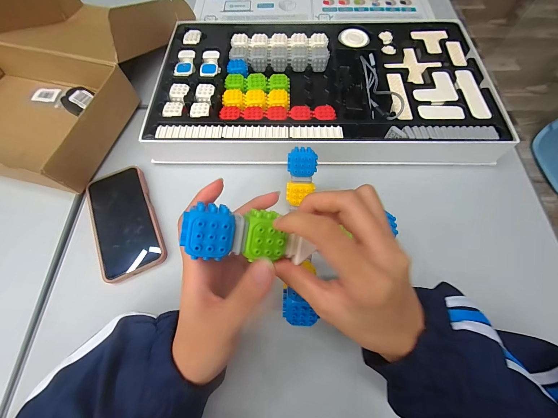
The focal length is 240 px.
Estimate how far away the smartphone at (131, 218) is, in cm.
35.7
